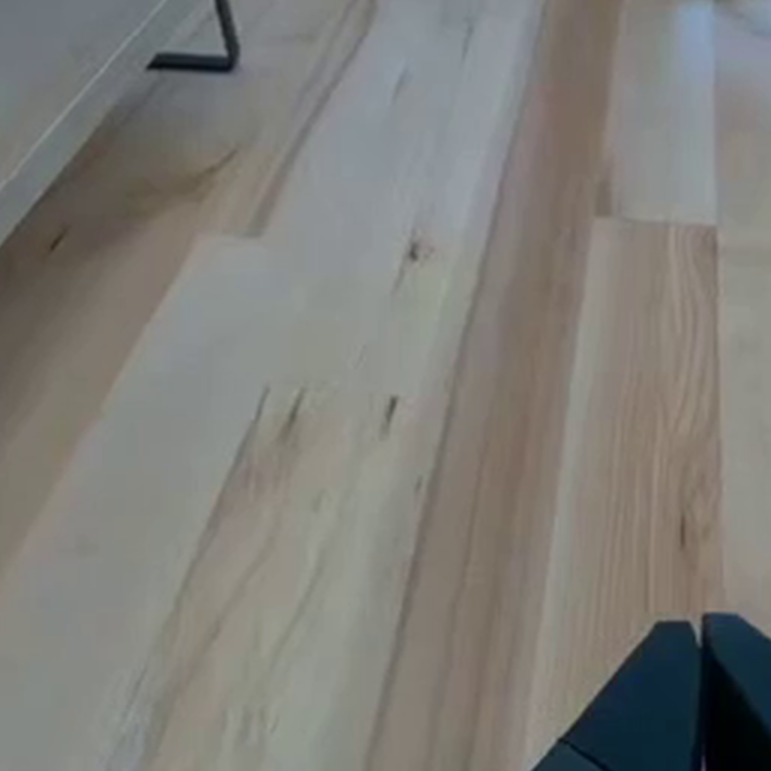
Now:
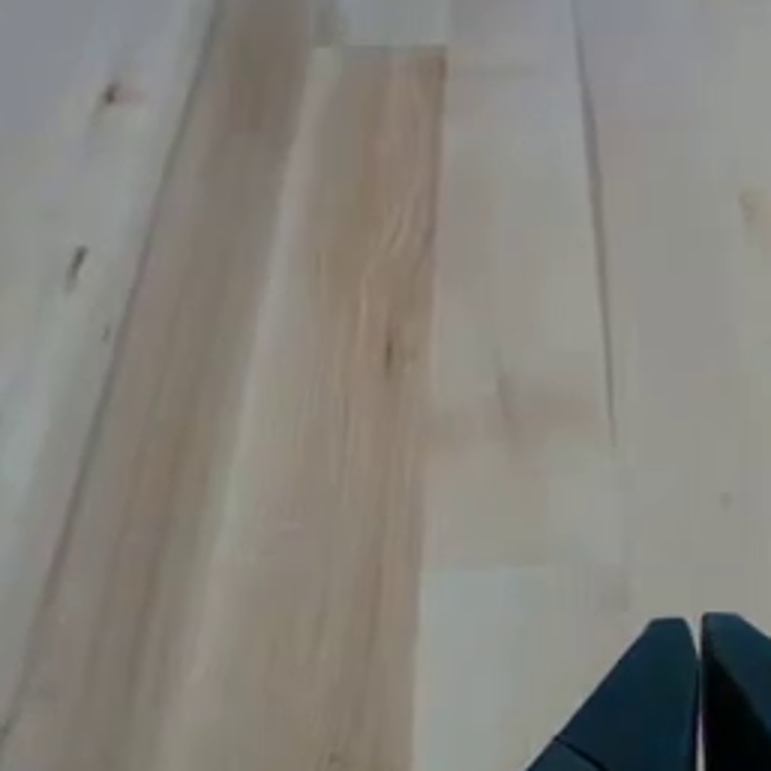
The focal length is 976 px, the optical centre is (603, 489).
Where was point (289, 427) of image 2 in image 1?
[592, 597]
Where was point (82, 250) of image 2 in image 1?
[394, 400]
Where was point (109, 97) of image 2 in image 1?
[412, 254]
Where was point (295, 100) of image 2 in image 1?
[580, 269]
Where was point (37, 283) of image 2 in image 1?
[355, 429]
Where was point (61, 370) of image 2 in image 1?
[379, 517]
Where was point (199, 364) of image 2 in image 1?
[505, 524]
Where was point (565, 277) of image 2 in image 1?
out of view
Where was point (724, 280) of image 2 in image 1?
out of view
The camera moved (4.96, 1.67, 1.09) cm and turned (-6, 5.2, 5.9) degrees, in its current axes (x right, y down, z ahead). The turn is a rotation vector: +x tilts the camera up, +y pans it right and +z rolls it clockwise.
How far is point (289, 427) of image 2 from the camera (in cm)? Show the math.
In image 1: (592, 597)
Lens distortion: small
Corrected for the turn = (592, 597) rotated by (6, -5.2, -5.9) degrees = (509, 500)
Shift in x = 509 − 289 = 220 px
Pixels from centre = 509 − 603 = -94 px
Depth = (focal length × move right − pixels from centre × move ahead) ÷ shift = (976 × 4.96 − (-94) × 1.09) ÷ 220 = (4840.96 − (-102.46)) ÷ 220 = 4943.42 ÷ 220 = 22.5 cm
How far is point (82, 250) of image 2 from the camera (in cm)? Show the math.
In image 1: (394, 400)
Lens distortion: small
Corrected for the turn = (394, 400) rotated by (6, -5.2, -5.9) degrees = (282, 320)
Shift in x = 282 − 82 = 200 px
Pixels from centre = 282 − 603 = -321 px
Depth = (focal length × move right − pixels from centre × move ahead) ÷ shift = (976 × 4.96 − (-321) × 1.09) ÷ 200 = (4840.96 − (-349.89)) ÷ 200 = 5190.85 ÷ 200 = 26.0 cm
